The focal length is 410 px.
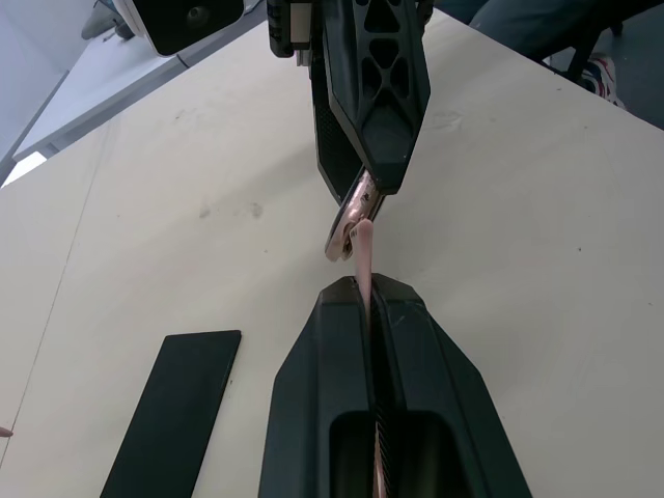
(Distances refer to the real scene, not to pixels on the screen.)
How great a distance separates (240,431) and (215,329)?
0.063 m

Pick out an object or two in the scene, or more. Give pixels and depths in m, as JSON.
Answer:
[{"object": "salmon-pink strap", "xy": [362, 260], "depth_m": 0.091}]

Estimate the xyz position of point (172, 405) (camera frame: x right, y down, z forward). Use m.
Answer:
(-0.078, 0.077, 0.205)

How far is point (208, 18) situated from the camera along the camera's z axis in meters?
0.144

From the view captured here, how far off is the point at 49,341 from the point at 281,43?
28.6cm

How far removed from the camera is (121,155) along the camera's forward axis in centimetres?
48.8

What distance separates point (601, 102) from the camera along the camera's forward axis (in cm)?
21.2

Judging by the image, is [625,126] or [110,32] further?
[110,32]

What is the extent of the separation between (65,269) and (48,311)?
0.048 meters

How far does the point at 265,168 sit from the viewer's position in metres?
0.315

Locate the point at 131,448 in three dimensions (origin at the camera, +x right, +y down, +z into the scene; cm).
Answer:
(-9.6, 9.7, 19.9)

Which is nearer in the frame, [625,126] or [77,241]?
[625,126]

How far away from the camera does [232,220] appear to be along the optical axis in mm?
291

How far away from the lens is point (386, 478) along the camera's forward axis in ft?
0.227

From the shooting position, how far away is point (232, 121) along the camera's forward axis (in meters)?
0.399

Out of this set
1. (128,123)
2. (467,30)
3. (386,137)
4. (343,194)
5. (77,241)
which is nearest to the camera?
(386,137)

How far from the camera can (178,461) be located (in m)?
0.184

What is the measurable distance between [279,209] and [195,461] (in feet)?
0.507
